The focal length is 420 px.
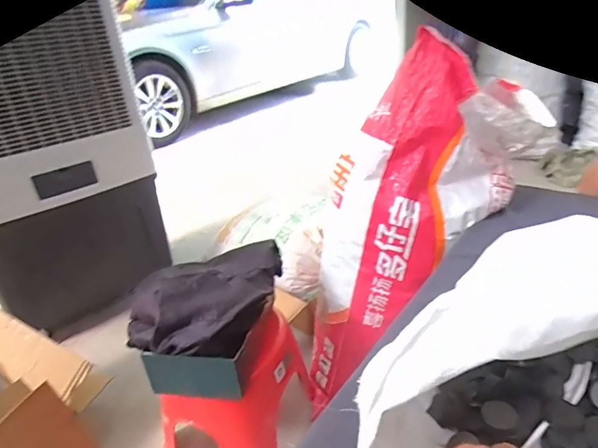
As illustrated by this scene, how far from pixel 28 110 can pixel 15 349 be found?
1.945 feet

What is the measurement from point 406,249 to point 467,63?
0.37 metres

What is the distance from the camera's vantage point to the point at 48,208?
1291 millimetres

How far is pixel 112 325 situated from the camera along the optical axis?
58.15 inches

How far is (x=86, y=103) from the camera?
1205 mm

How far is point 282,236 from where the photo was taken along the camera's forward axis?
130.6cm

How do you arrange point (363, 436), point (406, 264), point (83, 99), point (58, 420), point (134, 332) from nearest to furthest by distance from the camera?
point (363, 436)
point (134, 332)
point (406, 264)
point (58, 420)
point (83, 99)

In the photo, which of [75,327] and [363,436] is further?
[75,327]

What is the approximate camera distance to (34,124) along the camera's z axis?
1.12m

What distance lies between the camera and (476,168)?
0.83 metres

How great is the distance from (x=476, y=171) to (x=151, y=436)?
3.175ft

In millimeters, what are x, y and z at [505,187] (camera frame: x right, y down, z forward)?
(417, -74, 850)

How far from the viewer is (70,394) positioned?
97.2cm

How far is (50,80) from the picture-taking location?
43.99 inches

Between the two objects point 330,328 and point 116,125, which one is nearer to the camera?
point 330,328

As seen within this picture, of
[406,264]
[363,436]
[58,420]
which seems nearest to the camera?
[363,436]

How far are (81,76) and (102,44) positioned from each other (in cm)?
10.3

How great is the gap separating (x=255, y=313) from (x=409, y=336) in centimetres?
46.7

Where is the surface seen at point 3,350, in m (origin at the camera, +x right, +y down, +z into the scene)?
(-0.718, 0.308, 1.021)

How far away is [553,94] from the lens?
2.29 metres

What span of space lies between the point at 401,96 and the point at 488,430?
579 millimetres

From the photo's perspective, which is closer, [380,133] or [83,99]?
[380,133]

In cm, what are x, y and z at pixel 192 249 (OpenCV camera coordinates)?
(-43.6, 10.5, 171.6)
